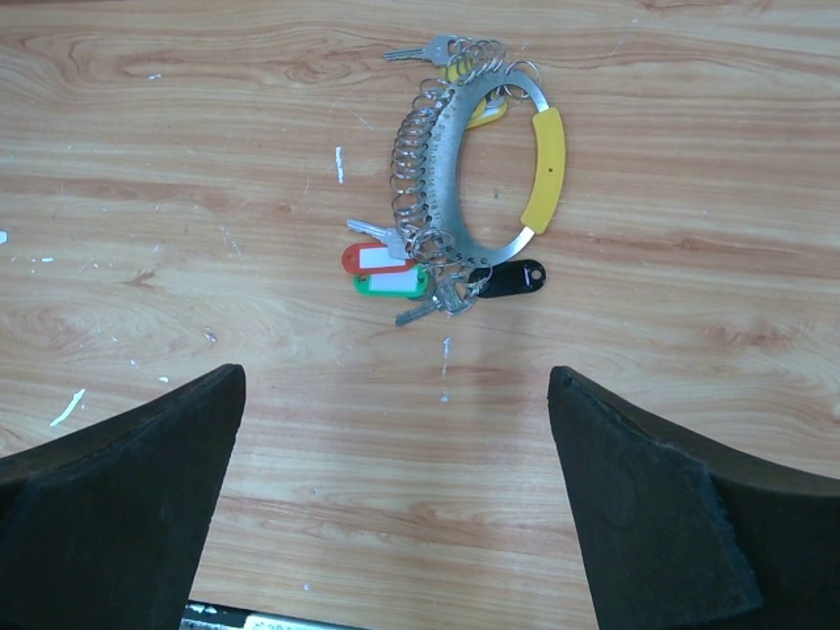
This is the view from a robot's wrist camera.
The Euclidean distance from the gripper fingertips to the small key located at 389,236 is 20cm.
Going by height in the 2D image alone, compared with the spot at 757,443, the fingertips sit higher.
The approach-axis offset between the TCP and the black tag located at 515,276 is 14cm.
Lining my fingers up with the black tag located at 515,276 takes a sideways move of 7cm to the right.
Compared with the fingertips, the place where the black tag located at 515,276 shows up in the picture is higher.
